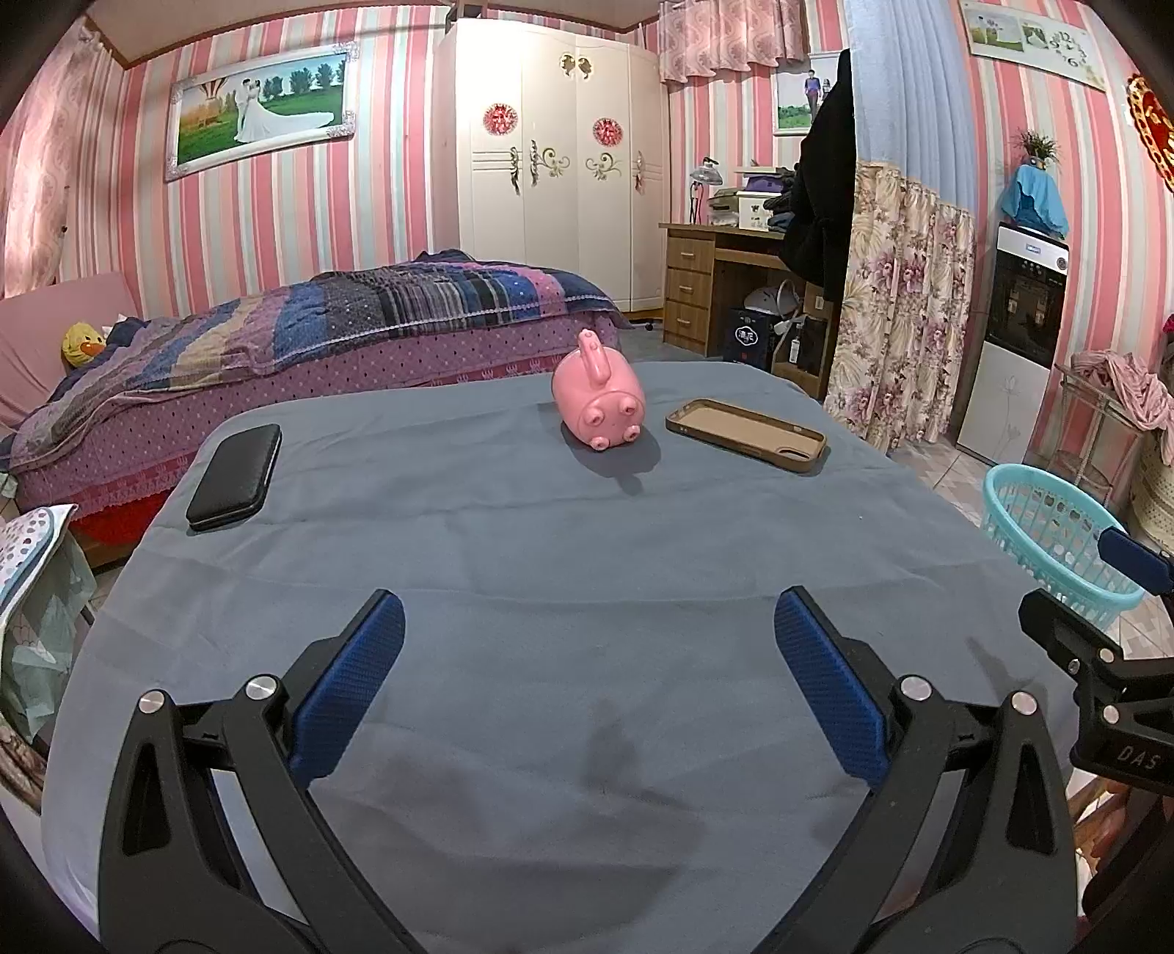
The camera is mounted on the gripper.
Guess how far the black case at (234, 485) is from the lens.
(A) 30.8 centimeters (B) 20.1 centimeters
A
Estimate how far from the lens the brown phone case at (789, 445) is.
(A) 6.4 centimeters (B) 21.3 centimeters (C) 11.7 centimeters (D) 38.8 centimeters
D
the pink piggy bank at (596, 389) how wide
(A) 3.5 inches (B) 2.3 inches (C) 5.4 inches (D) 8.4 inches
A
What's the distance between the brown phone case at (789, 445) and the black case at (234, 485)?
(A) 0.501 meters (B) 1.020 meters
A
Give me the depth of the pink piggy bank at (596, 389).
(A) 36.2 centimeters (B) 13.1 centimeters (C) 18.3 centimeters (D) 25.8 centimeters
A
